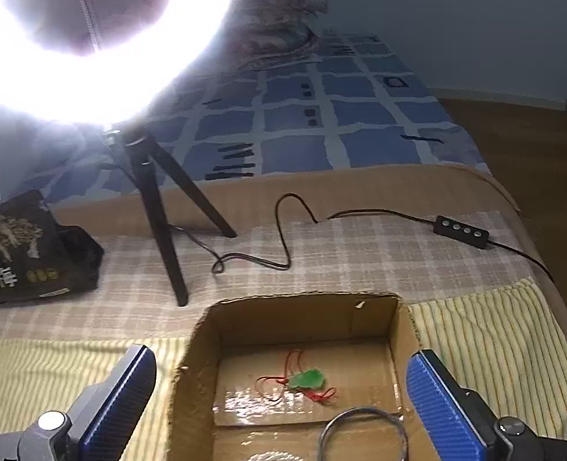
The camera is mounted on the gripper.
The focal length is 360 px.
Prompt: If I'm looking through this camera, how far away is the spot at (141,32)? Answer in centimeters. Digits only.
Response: 23.2

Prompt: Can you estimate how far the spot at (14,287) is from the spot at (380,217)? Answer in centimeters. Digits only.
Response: 48.2

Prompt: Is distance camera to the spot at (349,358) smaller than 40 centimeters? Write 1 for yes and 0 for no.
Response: 1

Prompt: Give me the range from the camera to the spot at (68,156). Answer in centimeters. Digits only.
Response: 74.2

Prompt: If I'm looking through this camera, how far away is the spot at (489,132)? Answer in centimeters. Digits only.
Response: 126.0

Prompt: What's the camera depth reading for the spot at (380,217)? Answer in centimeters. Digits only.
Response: 43.3

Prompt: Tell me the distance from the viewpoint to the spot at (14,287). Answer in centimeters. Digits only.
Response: 36.7

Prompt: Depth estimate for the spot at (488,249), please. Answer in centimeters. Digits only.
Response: 37.3

